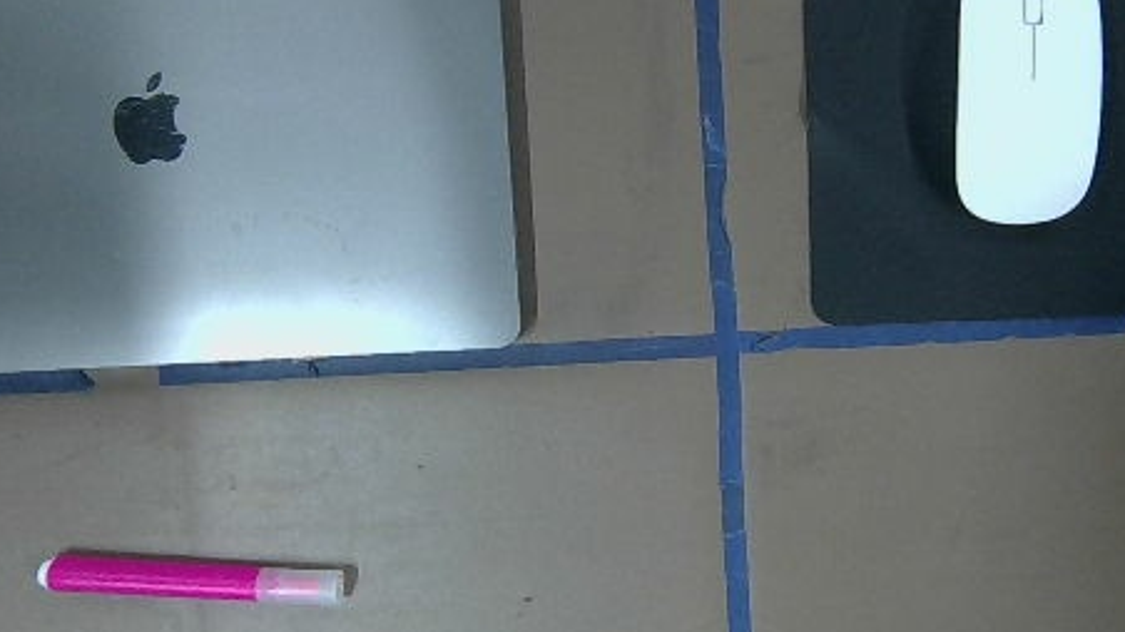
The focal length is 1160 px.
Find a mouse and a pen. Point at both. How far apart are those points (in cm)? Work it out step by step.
Mouse: at (1026, 83), depth ≈ 46.9 cm
Pen: at (195, 583), depth ≈ 51.4 cm
Offset in the image plane ≈ 41.3 cm
Depth offset = 51.4 - 46.9 = 4.5 cm
Distance = √(offset in the image plane² + depth offset²) = √(41.3² + 4.5²) = 41.5 cm
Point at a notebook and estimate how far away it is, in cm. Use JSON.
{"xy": [327, 21], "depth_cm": 48.9}
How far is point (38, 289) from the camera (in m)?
0.503
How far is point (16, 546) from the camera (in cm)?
52.3
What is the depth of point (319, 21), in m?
0.489
